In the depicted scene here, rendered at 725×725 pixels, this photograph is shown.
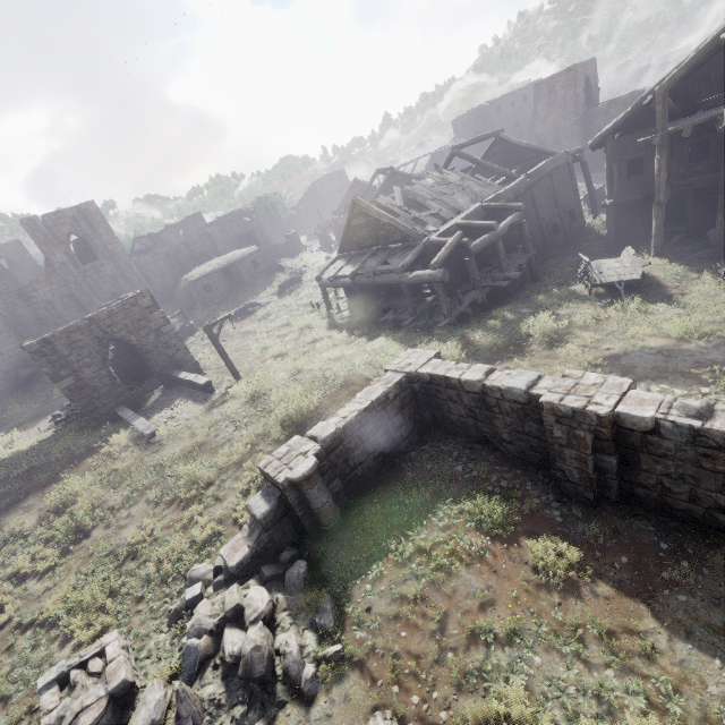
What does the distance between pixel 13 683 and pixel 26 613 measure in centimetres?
221

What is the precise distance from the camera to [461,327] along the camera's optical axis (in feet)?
55.3

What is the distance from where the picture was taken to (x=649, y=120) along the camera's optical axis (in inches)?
741

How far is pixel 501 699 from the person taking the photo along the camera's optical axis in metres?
5.39

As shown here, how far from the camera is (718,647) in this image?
529cm

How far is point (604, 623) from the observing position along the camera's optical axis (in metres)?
5.89

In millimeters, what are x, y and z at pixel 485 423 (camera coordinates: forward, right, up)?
(9664, 3277, -1616)

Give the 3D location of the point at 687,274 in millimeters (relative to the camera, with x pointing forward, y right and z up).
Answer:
(16000, 14325, 3875)

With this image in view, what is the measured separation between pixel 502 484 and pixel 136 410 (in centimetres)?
1878

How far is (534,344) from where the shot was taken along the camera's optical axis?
13906mm

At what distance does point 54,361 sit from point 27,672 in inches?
541

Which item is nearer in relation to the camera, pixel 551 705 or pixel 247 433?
pixel 551 705

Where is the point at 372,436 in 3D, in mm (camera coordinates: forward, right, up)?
(10195, 271, -2087)

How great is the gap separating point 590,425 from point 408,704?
571 cm

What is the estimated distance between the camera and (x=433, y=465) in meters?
10.1

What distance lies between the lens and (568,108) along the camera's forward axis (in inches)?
1532

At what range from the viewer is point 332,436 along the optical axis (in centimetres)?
934

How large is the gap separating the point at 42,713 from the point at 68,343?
1570 centimetres

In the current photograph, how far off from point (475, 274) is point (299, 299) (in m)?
16.6

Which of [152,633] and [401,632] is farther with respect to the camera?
[152,633]

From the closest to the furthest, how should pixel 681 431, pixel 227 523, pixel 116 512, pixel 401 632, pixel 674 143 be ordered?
1. pixel 681 431
2. pixel 401 632
3. pixel 227 523
4. pixel 116 512
5. pixel 674 143

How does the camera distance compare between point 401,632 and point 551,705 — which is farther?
point 401,632

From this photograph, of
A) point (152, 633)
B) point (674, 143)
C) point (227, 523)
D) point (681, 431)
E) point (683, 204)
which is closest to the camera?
point (681, 431)
